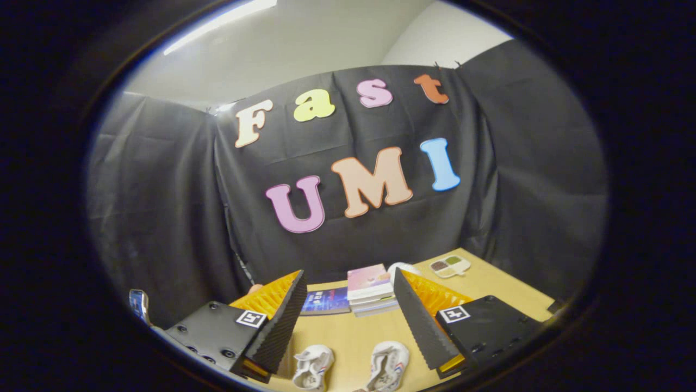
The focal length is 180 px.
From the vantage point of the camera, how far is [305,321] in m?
0.491

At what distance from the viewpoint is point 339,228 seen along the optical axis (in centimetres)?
89.5

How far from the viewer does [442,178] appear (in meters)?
0.838

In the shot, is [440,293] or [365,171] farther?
[365,171]

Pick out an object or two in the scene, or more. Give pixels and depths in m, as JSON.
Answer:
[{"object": "small tray", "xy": [451, 266], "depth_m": 0.637}, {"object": "wooden table", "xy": [489, 283], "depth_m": 0.433}, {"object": "dark book", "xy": [326, 301], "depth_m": 0.579}]

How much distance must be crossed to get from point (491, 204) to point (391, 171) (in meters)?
0.607

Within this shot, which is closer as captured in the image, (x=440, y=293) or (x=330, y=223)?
(x=440, y=293)

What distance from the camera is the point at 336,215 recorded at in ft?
2.935

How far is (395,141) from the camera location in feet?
2.773

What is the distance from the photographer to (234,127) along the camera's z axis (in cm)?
87.8

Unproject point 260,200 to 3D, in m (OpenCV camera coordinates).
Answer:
(-0.513, -0.019, 0.905)

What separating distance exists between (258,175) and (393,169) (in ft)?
2.418

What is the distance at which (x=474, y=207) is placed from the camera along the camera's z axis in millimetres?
807

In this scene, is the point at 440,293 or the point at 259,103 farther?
the point at 259,103

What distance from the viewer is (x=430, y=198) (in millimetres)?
851

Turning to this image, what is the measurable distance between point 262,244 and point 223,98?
1.330 m

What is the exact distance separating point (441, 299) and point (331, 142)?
2.954 feet

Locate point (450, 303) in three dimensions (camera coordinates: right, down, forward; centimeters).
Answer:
(5.9, 6.9, 7.8)
